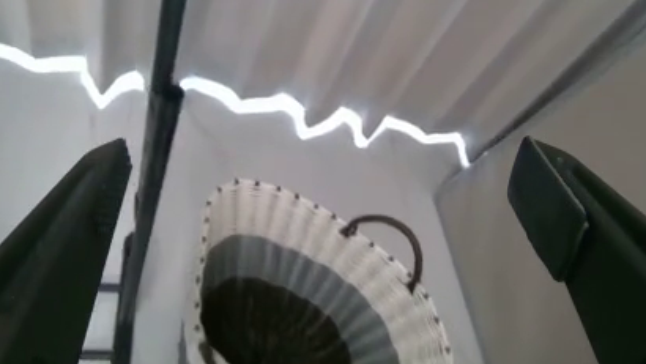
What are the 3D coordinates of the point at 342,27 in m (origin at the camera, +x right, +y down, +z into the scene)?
(0.045, -0.384, 1.264)

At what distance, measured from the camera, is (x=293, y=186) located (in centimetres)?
140.0

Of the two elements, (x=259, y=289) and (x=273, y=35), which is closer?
(x=259, y=289)

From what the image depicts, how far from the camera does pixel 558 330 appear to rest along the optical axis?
1170 mm

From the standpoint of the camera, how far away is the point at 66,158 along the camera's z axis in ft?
3.898

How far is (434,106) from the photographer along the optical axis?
154.0 centimetres

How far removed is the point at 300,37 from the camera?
50.99 inches

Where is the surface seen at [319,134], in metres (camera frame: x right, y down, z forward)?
(-0.017, -0.141, 1.517)

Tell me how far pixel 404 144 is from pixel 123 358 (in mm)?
1016

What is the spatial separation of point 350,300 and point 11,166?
0.829 meters

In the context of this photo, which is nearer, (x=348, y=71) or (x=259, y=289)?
(x=259, y=289)

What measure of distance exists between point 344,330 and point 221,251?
295 mm

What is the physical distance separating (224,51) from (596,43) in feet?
3.082

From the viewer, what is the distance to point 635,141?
1.098 m

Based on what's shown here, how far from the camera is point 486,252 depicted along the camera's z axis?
1.382 meters

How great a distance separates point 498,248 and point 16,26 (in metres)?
1.331

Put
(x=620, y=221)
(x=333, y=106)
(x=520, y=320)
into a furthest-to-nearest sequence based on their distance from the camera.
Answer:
(x=333, y=106), (x=520, y=320), (x=620, y=221)

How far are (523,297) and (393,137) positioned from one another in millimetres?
604

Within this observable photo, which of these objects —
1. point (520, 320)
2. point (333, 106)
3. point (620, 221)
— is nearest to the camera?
point (620, 221)

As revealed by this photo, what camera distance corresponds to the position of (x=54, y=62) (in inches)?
49.96

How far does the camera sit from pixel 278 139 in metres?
1.455

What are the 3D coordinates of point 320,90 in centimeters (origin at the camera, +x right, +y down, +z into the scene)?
(-1.2, -25.9, 144.3)

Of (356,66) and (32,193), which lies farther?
(356,66)
